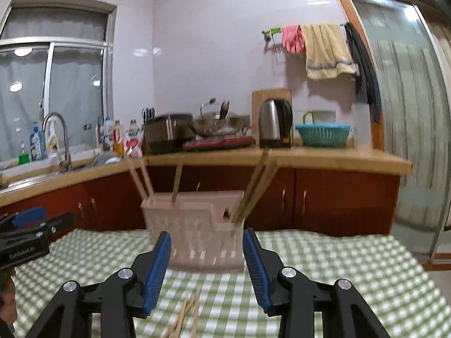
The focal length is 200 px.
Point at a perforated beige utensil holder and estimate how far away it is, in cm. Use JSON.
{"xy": [205, 242], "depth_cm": 33.9}
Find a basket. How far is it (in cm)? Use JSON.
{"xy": [325, 135], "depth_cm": 72.8}
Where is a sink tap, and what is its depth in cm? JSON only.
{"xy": [65, 165], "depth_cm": 97.9}
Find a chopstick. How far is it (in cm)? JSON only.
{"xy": [184, 306], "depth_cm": 27.1}
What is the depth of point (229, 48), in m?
1.13
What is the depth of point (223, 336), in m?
0.21
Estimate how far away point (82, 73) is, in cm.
123.6
